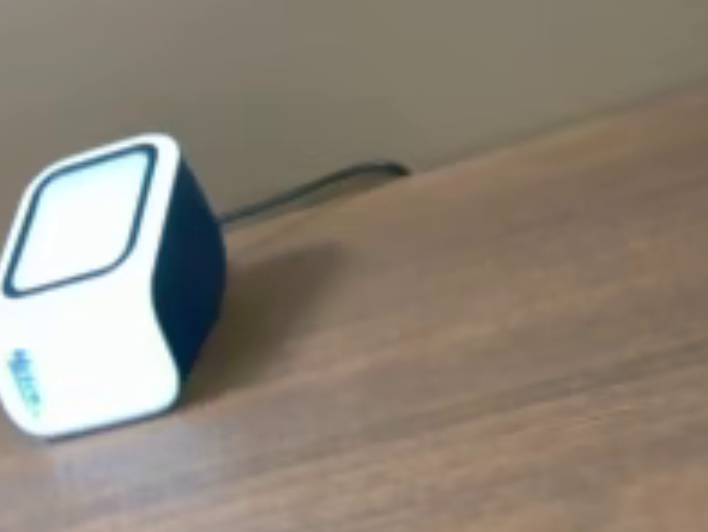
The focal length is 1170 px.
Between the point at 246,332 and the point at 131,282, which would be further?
the point at 246,332

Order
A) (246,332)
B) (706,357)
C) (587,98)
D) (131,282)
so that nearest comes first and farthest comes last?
(706,357) < (131,282) < (246,332) < (587,98)

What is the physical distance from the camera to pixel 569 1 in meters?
0.582

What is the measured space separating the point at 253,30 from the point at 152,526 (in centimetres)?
26.8

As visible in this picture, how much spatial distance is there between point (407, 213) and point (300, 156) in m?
0.084

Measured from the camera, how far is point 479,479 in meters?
0.404

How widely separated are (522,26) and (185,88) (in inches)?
7.27

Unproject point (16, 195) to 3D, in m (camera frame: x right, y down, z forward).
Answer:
(-0.188, -0.041, 0.688)

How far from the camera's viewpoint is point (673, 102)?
583mm

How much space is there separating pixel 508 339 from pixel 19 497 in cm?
22.0

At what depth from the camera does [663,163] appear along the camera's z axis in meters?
0.534

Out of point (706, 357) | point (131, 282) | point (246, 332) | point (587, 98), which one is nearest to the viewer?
point (706, 357)

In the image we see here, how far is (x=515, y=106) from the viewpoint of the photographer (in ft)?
2.026

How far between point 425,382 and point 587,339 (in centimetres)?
6.7

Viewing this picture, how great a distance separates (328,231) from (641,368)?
0.243 m

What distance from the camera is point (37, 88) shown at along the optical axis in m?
0.649

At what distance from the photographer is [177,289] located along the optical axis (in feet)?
1.735

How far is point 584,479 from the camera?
0.381 m

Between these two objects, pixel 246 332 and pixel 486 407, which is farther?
pixel 246 332

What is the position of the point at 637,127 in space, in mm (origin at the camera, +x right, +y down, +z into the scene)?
(144, -70, 577)

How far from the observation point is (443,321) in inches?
19.65

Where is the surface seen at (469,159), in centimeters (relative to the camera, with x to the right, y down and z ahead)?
(6.3, -5.8, 62.6)
